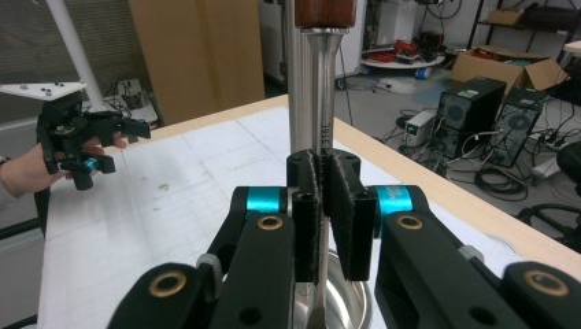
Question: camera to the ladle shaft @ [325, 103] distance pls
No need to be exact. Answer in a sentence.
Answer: The ladle shaft @ [325, 103] appears at a camera distance of 0.1 m.

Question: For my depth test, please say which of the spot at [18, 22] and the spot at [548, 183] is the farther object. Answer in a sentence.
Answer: Comparing the spot at [548, 183] and the spot at [18, 22], the more distant object is the spot at [18, 22].

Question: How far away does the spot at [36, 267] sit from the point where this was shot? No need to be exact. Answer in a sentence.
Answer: By my estimate, the spot at [36, 267] is 1.2 m from the camera.

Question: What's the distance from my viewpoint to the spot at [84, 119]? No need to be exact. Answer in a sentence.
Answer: In camera coordinates, the spot at [84, 119] has a depth of 0.4 m.

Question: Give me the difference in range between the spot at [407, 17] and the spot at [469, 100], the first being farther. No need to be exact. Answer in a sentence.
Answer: Seen from the camera, the spot at [407, 17] lies further off than the spot at [469, 100] by about 1.3 m.

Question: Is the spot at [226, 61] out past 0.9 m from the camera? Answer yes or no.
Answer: yes

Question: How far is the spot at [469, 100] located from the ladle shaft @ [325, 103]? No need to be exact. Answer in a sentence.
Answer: As the crow flies, the spot at [469, 100] to the ladle shaft @ [325, 103] is 1.7 m.

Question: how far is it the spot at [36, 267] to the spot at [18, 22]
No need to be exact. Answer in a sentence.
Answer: Going straight from the spot at [36, 267] to the spot at [18, 22] covers 2.0 m.

